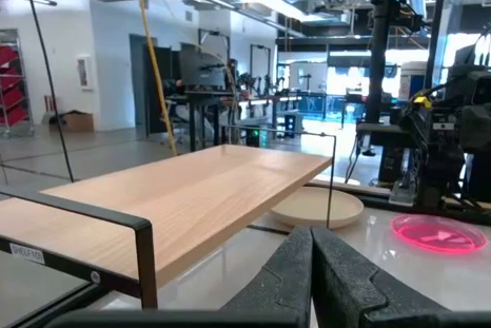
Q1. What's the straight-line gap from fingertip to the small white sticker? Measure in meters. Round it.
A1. 0.20

